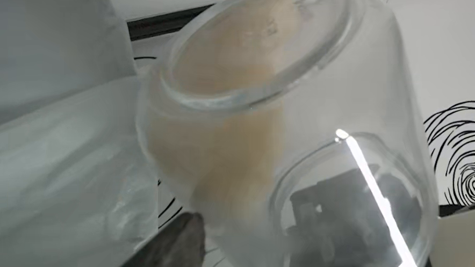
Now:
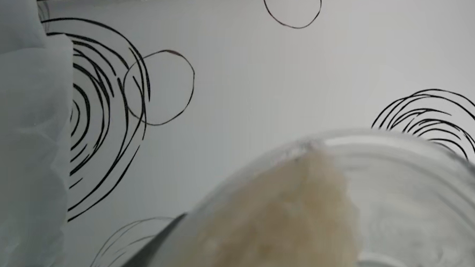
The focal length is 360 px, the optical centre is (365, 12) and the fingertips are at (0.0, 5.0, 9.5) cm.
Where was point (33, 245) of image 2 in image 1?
[136, 223]
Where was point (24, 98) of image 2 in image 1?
[125, 113]
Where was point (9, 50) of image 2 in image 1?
[113, 79]
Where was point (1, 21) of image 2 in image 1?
[107, 57]
